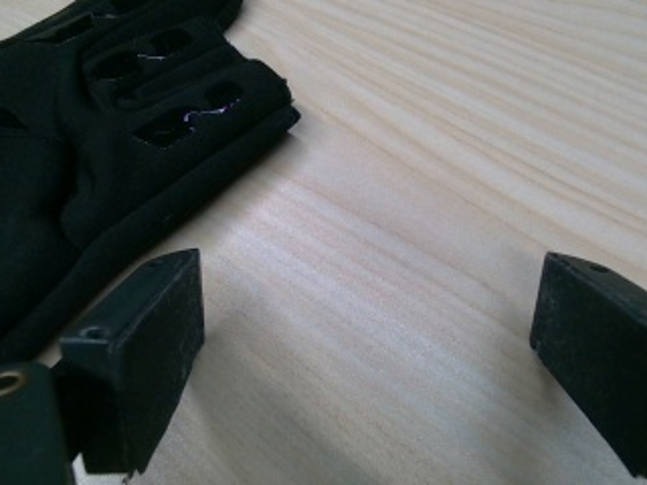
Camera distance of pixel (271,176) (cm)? About 13 centimeters
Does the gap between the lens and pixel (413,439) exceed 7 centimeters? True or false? True
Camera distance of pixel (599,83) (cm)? About 15 centimeters
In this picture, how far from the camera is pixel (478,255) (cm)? About 12 centimeters
